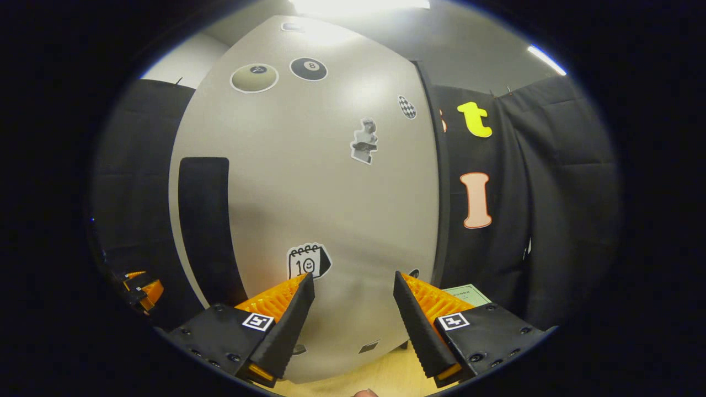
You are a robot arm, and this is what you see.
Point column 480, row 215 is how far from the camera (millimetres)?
633 millimetres
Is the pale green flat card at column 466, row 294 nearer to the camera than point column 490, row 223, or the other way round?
the pale green flat card at column 466, row 294
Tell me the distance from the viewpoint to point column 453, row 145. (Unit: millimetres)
647 millimetres
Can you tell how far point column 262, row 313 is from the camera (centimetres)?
7.1 centimetres
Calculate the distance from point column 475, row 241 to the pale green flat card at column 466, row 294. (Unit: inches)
11.6 inches
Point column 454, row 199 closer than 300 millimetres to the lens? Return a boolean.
false
